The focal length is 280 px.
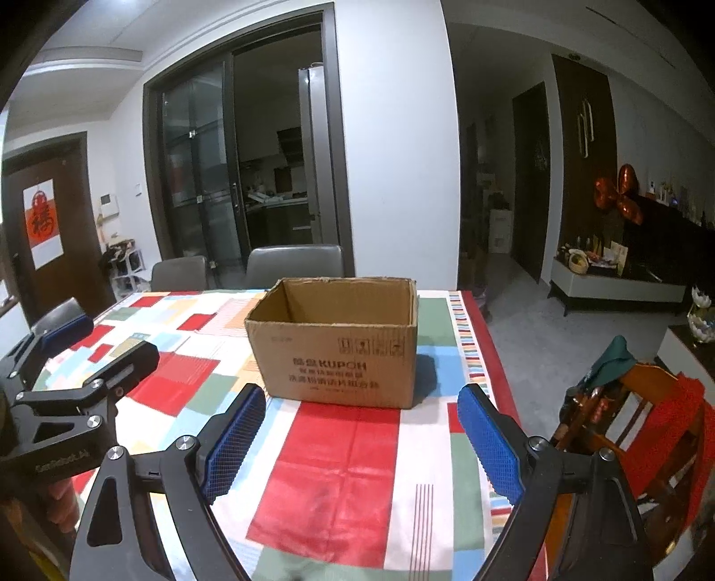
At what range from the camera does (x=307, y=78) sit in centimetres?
129.3

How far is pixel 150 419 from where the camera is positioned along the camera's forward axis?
1.197ft

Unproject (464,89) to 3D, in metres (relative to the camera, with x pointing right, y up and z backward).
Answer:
(1.323, 2.827, -2.545)

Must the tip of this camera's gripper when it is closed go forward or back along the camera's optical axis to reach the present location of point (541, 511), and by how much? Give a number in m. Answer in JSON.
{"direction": "back", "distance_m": 0.082}

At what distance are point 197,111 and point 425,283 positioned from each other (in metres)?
1.976

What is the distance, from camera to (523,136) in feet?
7.653

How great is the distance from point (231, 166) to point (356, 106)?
887mm

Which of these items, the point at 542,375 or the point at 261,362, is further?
the point at 542,375

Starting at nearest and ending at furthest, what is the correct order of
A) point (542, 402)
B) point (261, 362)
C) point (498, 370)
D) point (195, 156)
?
point (261, 362) < point (498, 370) < point (542, 402) < point (195, 156)

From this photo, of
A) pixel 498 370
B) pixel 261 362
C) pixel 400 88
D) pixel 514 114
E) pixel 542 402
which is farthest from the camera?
pixel 514 114

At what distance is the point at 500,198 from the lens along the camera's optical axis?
3147 mm

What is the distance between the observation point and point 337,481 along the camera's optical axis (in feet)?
0.961

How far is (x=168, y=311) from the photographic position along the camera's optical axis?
77.4cm

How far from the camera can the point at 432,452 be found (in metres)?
0.320

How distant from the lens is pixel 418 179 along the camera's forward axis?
1.302m

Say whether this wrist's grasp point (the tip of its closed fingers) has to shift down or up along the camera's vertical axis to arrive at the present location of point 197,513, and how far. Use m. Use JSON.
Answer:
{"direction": "down", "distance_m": 0.017}

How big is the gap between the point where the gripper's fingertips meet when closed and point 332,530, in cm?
23.9

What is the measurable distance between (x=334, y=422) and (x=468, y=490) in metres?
0.215

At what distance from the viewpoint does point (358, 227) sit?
1.485m

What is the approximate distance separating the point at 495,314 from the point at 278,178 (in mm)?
3495

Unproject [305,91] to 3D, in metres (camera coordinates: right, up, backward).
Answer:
(-0.362, 1.390, -1.342)

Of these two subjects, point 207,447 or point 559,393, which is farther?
point 559,393

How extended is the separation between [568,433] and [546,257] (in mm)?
2490

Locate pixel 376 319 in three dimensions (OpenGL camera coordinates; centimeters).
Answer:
(2.6, -2.1, -48.7)

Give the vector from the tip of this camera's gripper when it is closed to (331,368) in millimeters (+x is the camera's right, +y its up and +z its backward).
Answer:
(-42, -46, -239)

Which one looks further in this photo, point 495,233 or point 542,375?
point 495,233

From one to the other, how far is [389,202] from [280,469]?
1352 mm
